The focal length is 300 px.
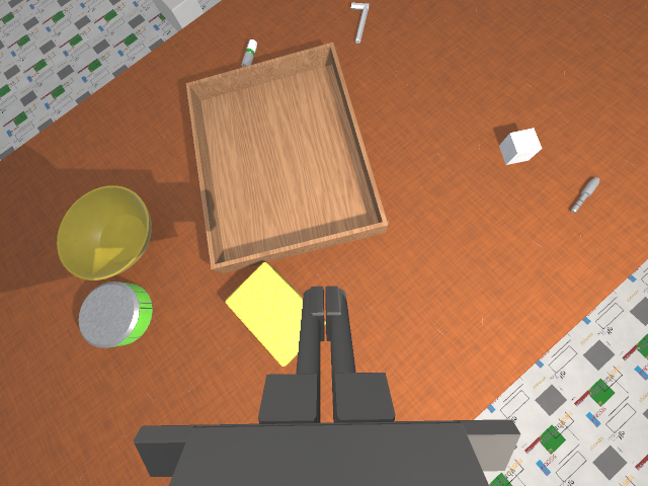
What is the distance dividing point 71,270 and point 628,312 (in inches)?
61.20

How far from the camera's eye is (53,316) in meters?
0.431

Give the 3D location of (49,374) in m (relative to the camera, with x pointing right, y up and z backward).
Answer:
(-0.382, -0.182, -0.412)

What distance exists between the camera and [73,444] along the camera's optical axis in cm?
38.7

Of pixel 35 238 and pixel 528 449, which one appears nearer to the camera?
pixel 35 238

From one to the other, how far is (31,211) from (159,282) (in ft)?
0.860

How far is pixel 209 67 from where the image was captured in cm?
50.7

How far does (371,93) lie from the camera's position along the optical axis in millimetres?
463

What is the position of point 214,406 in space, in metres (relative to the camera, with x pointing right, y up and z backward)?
(-0.141, -0.210, -0.380)

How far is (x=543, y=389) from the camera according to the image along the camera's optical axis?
39.65 inches

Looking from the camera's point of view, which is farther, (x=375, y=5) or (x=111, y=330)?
(x=375, y=5)

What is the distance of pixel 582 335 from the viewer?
1032mm

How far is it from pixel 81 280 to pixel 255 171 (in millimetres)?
305

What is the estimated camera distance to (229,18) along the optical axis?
52.8 centimetres

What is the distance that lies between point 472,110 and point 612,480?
4.151 ft

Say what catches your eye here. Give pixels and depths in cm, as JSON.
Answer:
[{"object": "hex key", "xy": [362, 18], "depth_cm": 48.8}, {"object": "bowl", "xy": [103, 233], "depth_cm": 44.9}, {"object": "battery", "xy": [249, 53], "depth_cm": 48.9}, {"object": "can", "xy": [114, 314], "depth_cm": 38.5}, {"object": "sponge", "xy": [270, 312], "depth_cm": 37.2}, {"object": "tray", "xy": [280, 161], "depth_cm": 44.8}]

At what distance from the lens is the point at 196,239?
43.6 cm

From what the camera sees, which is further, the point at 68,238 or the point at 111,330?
the point at 68,238
